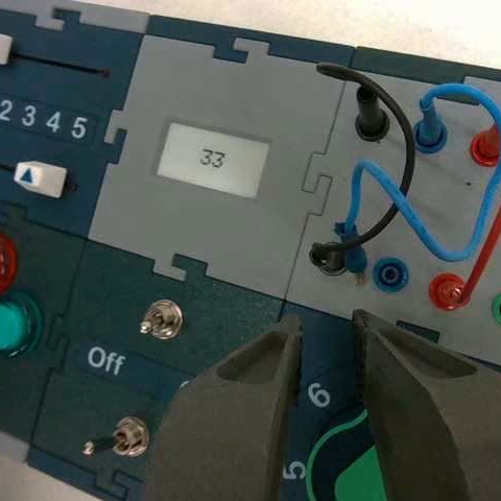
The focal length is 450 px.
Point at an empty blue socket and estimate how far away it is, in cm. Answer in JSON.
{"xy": [391, 275], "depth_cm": 17.6}
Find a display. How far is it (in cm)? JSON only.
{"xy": [213, 158], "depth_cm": 19.9}
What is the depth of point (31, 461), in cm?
20.7
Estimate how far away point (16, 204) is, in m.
0.219
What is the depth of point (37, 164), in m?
0.207
